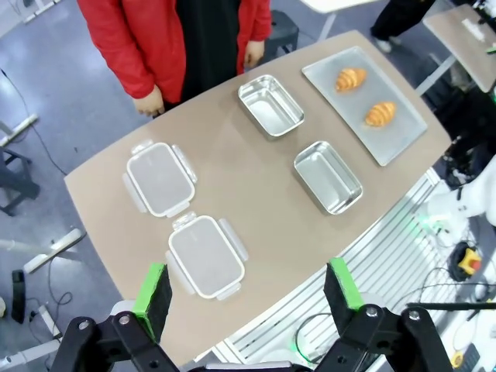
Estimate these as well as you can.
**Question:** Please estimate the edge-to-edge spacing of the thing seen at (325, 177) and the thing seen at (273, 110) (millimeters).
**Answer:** 68

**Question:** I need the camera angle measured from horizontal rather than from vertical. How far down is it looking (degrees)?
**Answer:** 72

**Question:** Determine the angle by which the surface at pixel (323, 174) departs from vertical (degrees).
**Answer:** 89

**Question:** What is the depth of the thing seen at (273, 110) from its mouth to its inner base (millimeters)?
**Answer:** 52

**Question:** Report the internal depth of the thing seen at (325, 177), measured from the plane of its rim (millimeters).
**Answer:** 49

